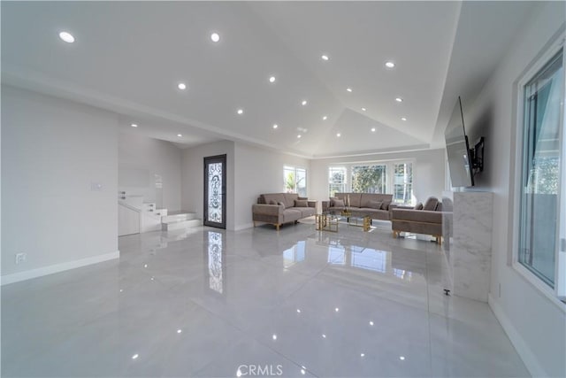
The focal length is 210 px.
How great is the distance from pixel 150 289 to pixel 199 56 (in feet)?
10.9

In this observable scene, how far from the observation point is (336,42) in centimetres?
284

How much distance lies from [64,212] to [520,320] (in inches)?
212

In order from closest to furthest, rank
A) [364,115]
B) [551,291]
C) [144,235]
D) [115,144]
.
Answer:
1. [551,291]
2. [115,144]
3. [144,235]
4. [364,115]

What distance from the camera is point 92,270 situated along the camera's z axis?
10.3ft

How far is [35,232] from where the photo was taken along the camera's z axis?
9.66 ft

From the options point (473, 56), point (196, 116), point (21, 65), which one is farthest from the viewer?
point (196, 116)

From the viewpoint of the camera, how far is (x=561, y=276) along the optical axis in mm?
1244

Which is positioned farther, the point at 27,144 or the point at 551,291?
the point at 27,144

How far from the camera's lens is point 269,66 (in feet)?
12.9

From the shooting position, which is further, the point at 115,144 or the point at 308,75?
the point at 308,75

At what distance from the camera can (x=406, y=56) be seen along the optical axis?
8.30ft

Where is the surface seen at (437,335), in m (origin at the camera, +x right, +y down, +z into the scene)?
(1.30, 1.24, 1.78)

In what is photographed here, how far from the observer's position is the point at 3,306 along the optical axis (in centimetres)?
218

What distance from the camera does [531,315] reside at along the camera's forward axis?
1.46 meters

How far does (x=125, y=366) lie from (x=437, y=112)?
17.5 feet

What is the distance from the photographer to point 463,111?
3.50m

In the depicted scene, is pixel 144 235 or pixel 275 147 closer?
pixel 144 235

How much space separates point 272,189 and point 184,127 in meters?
3.63

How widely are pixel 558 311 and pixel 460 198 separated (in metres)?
1.42

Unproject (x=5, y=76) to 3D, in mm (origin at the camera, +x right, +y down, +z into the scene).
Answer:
(-3313, -1342, 2521)

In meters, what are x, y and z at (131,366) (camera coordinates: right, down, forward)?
(-1.05, 1.23, 1.46)

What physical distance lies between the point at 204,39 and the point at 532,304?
436 centimetres
